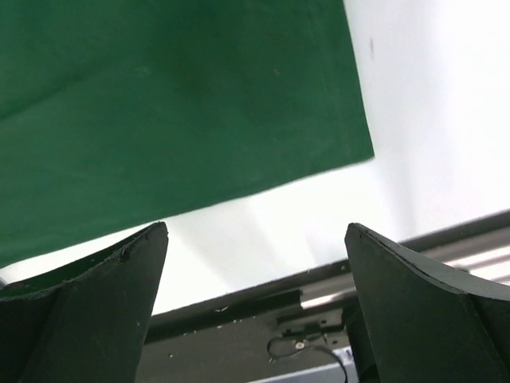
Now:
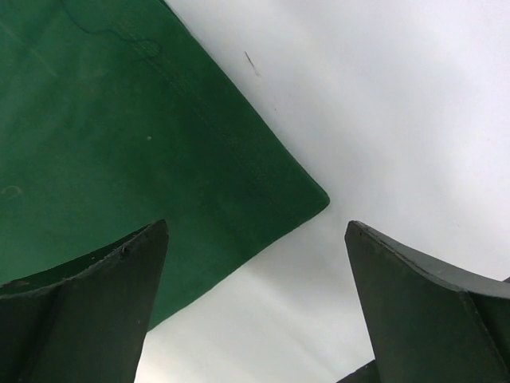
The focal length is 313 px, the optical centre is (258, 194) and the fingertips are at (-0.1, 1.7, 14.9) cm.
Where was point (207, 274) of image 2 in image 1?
[270, 179]
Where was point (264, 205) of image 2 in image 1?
[333, 146]
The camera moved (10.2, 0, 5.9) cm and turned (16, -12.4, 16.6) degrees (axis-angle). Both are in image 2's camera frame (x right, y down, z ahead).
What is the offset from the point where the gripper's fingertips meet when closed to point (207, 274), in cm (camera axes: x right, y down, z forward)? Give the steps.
Match in image 1: (270, 179)
Lens distortion: small
Corrected for the turn = (270, 179) rotated by (-16, 12.4, -16.6) degrees = (348, 254)
Disparity in x = 348 − 207 = 141 px
Pixels from centre = 348 − 258 = 90 px
Depth = (focal length × move right − pixels from centre × move ahead) ÷ disparity = (313 × 10.2 − 90 × 5.9) ÷ 141 = (3192.6 − 531) ÷ 141 = 2661.6 ÷ 141 = 18.9 cm
Right of the camera = (x − centre x) × depth ÷ focal length = (207 − 258) × 18.9 ÷ 313 = -3.1 cm
Down from the camera = (y − centre y) × depth ÷ focal length = (274 − 194) × 18.9 ÷ 313 = 4.8 cm
Offset = (right, down, depth) − fingertips = (-3.1, 4.8, 18.9) − (-0.1, 1.7, 14.9) = (-3.0, 3.1, 4.0) cm
Would the fingertips close on that exact spot? no
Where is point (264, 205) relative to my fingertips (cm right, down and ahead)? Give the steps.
Match in image 1: (333, 146)
Lens distortion: small
Corrected for the turn = (333, 146) rotated by (-16, 12.4, -16.6) degrees = (402, 202)
Disparity in x = 402 − 264 = 138 px
Pixels from centre = 402 − 258 = 144 px
Depth = (focal length × move right − pixels from centre × move ahead) ÷ disparity = (313 × 10.2 − 144 × 5.9) ÷ 138 = (3192.6 − 849.6) ÷ 138 = 2343 ÷ 138 = 17.0 cm
Right of the camera = (x − centre x) × depth ÷ focal length = (264 − 258) × 17.0 ÷ 313 = 0.3 cm
Down from the camera = (y − centre y) × depth ÷ focal length = (205 − 194) × 17.0 ÷ 313 = 0.6 cm
Offset = (right, down, depth) − fingertips = (0.3, 0.6, 17.0) − (-0.1, 1.7, 14.9) = (0.4, -1.1, 2.1) cm
Would the fingertips close on that exact spot? no
